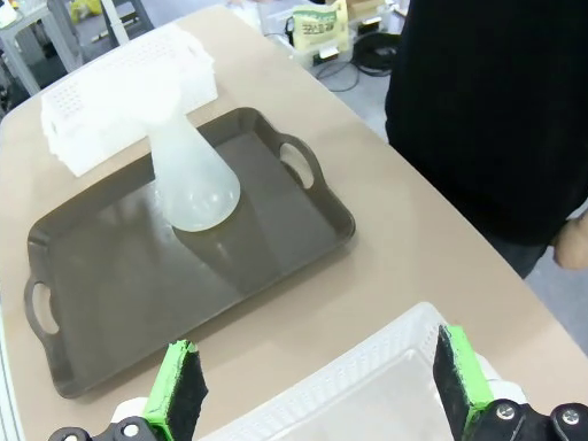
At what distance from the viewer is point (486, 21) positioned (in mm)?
368

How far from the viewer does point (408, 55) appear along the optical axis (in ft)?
1.669

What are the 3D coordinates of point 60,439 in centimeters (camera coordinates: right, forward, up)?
(-5.7, 7.8, -5.1)

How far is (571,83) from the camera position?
0.337 meters

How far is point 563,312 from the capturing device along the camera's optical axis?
121.3cm

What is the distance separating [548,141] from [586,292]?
47.35 inches

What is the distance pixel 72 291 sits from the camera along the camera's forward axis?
482 mm

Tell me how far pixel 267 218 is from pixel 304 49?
166.7cm

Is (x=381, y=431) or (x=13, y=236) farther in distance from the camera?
(x=13, y=236)

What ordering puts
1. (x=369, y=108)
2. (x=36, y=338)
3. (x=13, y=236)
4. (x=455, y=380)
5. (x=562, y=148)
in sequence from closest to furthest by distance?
(x=455, y=380) → (x=562, y=148) → (x=36, y=338) → (x=13, y=236) → (x=369, y=108)

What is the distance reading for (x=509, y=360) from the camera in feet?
1.193

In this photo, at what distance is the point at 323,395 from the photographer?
1.154ft

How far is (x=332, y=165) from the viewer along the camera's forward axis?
1.787ft

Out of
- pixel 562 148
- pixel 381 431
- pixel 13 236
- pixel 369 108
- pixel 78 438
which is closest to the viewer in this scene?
pixel 78 438

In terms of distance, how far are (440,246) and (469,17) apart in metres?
0.260

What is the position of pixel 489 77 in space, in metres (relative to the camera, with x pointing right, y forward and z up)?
(0.213, 0.404, 0.160)

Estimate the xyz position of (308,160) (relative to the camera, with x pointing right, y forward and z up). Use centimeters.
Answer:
(1.7, 50.8, 7.4)

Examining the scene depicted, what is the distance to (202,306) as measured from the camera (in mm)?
445

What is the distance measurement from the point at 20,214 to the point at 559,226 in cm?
83.4

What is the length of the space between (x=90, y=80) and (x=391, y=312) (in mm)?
591

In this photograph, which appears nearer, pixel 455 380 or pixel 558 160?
pixel 455 380

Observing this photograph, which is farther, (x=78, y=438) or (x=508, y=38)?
(x=508, y=38)

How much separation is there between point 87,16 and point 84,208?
3.917 m
